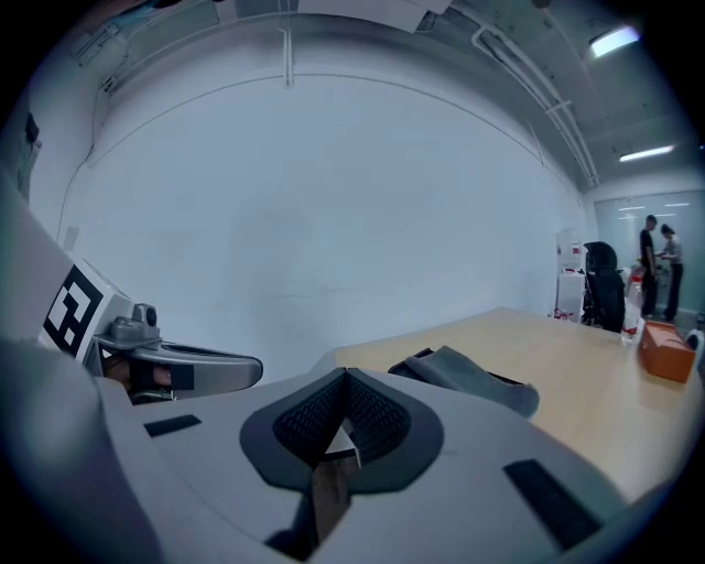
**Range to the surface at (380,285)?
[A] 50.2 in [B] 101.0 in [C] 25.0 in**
[C]

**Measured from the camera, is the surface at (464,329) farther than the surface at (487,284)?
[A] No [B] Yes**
[A]

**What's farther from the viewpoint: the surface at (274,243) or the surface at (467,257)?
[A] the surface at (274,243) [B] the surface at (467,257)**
[B]

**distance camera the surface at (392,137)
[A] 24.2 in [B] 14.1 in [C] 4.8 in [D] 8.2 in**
[A]

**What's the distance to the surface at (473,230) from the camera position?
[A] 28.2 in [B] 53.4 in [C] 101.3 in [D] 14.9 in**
[A]

